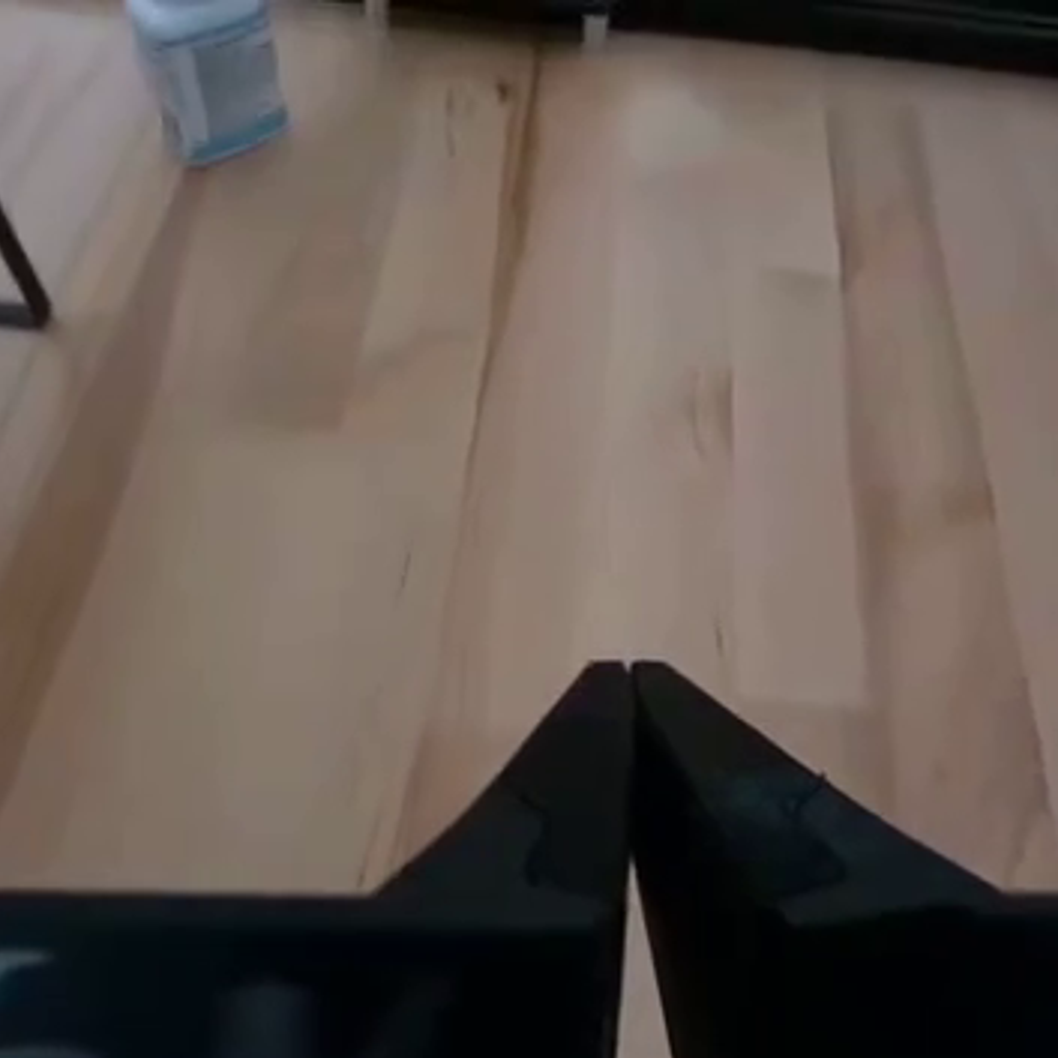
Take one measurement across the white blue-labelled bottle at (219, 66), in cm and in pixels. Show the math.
Actual size ≈ 5.0 cm
Endpoints: (153, 86), (274, 51)
Apparent size = √((274 − 153)² + (86 − 51)²) = 126 px
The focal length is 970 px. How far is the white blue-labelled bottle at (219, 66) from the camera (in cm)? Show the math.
Distance = focal length × actual size / apparent size = 970 × 5.0 / 126 = 38.5 cm
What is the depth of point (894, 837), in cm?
6.7
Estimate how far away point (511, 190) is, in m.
0.41
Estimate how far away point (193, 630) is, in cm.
29.5
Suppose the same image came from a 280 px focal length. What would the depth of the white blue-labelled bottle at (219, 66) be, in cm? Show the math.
Distance = focal length × actual size / apparent size = 280 × 5.0 / 126 = 11.1 cm
